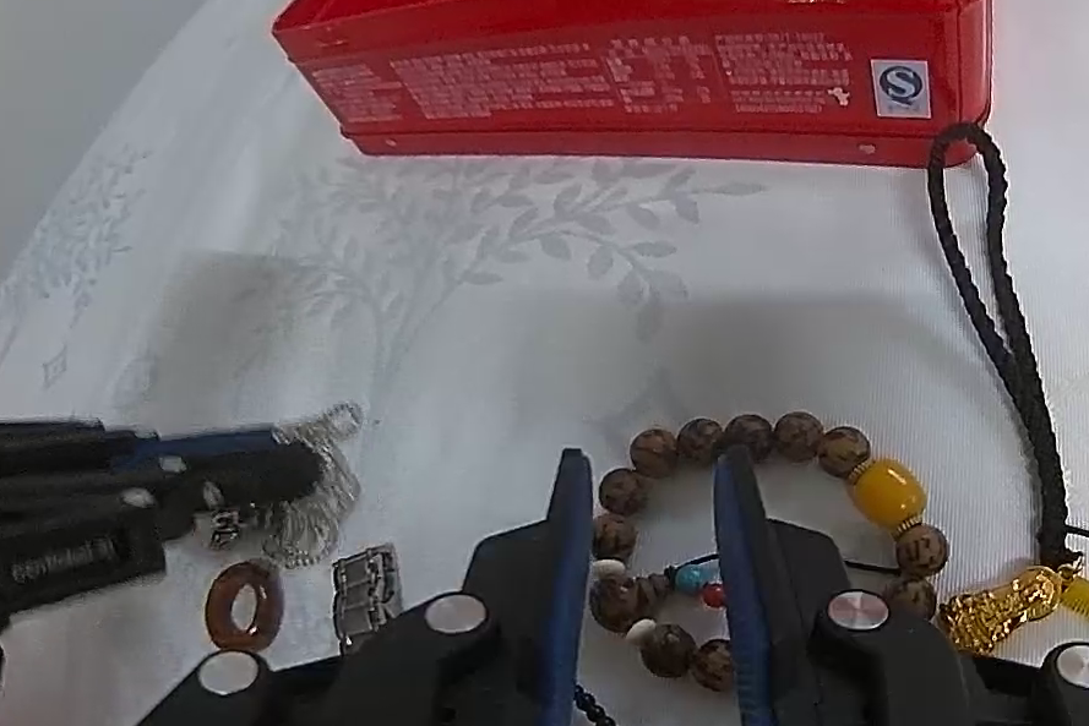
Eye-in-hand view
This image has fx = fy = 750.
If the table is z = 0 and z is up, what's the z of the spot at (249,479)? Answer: Its height is 2.8 cm.
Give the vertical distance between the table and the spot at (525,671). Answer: Its height is 8.7 cm.
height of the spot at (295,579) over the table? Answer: It's 0.0 cm up.
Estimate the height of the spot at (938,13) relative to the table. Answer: It's 5.4 cm up.
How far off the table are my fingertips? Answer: The tips are 4.3 cm up.
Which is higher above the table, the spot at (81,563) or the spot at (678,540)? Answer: It's the spot at (81,563).
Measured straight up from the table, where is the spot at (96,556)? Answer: It's 7.8 cm up.
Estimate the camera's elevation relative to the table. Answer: It's 16.3 cm up.
